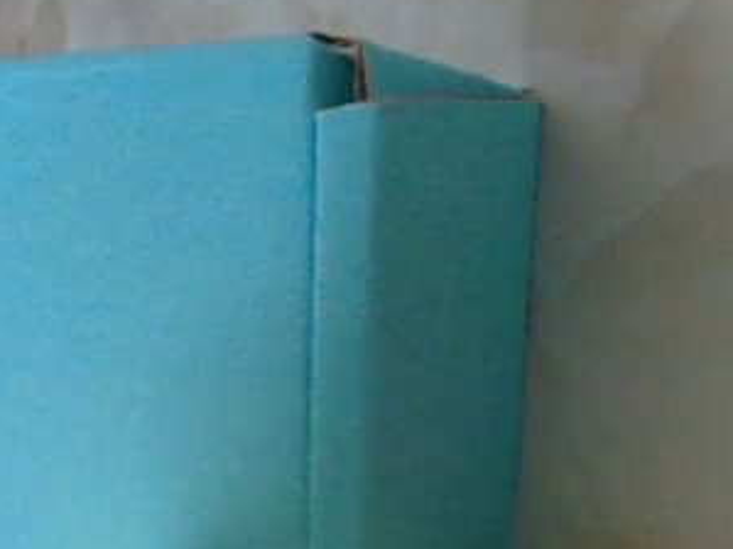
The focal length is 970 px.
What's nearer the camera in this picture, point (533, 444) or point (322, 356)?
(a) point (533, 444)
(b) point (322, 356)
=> (b) point (322, 356)
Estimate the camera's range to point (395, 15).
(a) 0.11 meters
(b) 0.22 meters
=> (a) 0.11 meters
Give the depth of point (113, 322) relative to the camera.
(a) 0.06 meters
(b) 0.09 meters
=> (b) 0.09 meters
